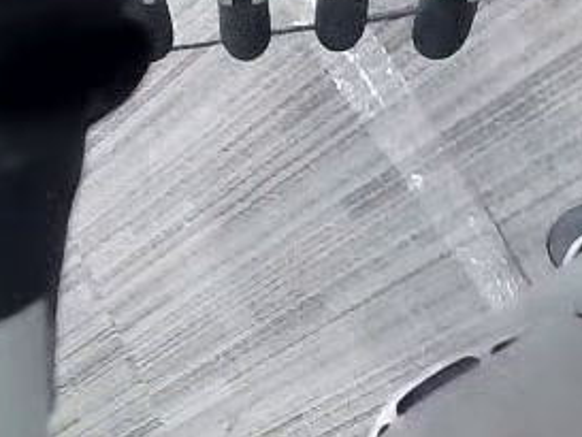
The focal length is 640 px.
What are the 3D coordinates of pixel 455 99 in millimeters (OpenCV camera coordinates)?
(147, -110, 599)

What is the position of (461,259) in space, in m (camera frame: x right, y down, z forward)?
(0.152, 0.035, 0.607)

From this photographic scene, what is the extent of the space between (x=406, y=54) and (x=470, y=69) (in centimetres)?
6.0

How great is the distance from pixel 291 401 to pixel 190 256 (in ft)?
0.605

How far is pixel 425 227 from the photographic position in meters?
0.617

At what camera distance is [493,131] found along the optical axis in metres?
0.589

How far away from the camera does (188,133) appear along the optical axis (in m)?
0.701

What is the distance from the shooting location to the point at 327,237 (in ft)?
2.138

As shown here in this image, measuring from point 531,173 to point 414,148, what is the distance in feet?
0.336

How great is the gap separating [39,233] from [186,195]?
25.62 inches

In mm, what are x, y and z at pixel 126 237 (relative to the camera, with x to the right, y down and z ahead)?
(-191, 22, 739)

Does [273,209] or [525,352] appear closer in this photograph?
[525,352]

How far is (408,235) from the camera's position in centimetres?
62.3

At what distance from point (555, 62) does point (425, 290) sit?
9.05 inches

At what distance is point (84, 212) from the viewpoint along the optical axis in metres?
0.761

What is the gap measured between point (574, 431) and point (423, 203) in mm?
493

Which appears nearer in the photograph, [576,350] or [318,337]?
[576,350]

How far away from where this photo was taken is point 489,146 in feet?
1.941

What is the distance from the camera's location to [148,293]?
734 mm

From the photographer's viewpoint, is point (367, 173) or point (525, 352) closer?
point (525, 352)

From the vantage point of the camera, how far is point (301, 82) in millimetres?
650
